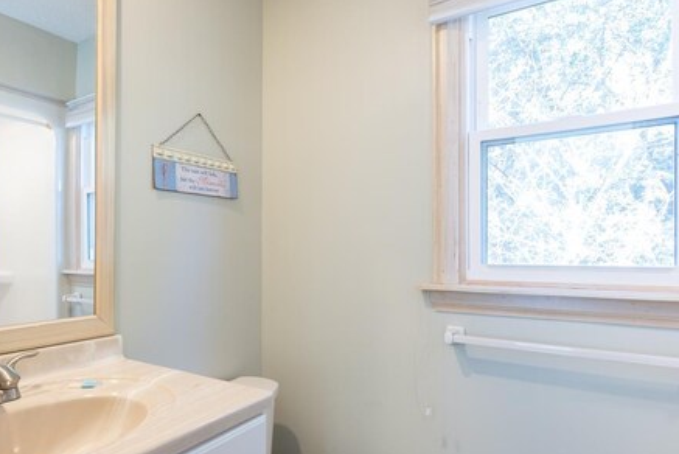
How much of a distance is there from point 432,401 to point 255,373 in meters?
0.71

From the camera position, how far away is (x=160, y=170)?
1.31m

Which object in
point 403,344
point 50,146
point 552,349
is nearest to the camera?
point 50,146

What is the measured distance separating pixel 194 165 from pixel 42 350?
2.46ft

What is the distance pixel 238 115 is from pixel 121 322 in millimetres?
911

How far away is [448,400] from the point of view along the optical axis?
1450 mm

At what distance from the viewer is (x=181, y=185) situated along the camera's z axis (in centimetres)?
139

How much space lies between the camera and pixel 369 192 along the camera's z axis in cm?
159

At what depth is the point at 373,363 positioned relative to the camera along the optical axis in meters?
1.56

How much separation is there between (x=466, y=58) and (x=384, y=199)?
0.52 metres

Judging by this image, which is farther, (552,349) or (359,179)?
(359,179)

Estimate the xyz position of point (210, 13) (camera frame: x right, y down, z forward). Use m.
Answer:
(-0.48, -0.78, 1.56)

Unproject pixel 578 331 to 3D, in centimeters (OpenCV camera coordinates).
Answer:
(66, 30, 130)

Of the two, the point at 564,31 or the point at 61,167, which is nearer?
the point at 61,167

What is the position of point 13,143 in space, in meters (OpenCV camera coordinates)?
(-0.79, -0.20, 0.96)

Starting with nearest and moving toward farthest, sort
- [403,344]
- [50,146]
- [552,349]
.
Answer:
[50,146] < [552,349] < [403,344]

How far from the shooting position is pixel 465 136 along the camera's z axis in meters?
1.48

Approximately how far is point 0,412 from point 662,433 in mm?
1575

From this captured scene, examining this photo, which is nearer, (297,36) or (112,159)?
(112,159)

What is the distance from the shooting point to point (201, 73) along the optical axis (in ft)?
4.94

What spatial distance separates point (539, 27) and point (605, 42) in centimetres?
18

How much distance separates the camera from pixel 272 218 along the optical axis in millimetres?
1780

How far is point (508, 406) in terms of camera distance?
4.51 ft
